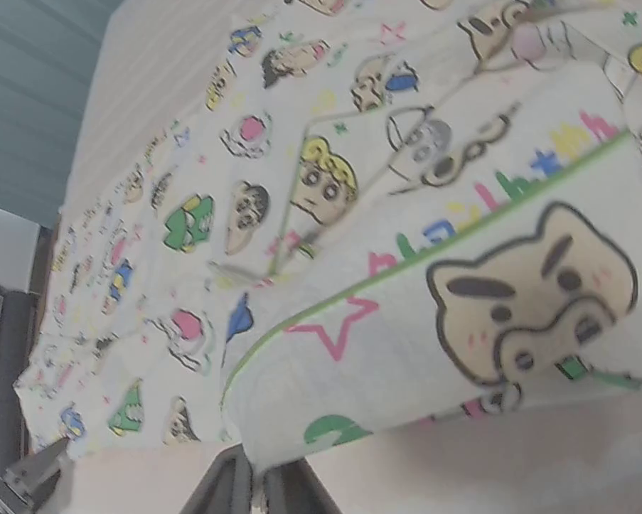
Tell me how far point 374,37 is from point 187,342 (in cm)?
24.7

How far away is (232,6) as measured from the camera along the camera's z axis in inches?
16.10

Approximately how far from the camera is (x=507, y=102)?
17.6 centimetres

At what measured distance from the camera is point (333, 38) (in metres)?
0.26

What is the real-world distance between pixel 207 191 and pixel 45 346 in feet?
0.96

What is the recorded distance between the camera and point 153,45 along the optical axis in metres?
0.55

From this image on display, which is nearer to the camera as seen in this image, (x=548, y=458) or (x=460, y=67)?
(x=548, y=458)

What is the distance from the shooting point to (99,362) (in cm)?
27.2

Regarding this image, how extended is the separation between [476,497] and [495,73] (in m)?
0.20

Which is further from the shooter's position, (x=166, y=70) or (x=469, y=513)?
(x=166, y=70)

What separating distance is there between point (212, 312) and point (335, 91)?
0.17 metres

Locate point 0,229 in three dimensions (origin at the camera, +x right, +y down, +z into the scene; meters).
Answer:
(-1.774, -0.158, 1.565)

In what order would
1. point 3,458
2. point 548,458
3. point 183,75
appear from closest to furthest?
point 548,458 → point 183,75 → point 3,458

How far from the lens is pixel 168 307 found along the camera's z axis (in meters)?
0.24

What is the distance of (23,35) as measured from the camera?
3.423 feet

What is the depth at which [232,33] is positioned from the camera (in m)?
0.33

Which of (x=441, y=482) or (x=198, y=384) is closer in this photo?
(x=441, y=482)

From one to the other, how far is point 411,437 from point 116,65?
86.7cm

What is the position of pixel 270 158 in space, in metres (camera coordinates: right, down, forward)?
(-0.034, -0.068, 0.248)

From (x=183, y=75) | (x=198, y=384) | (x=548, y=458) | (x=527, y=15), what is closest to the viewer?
(x=548, y=458)

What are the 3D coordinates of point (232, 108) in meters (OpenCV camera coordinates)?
(-0.072, -0.127, 0.294)

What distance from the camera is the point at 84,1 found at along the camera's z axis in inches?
41.78

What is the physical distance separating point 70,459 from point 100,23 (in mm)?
1605
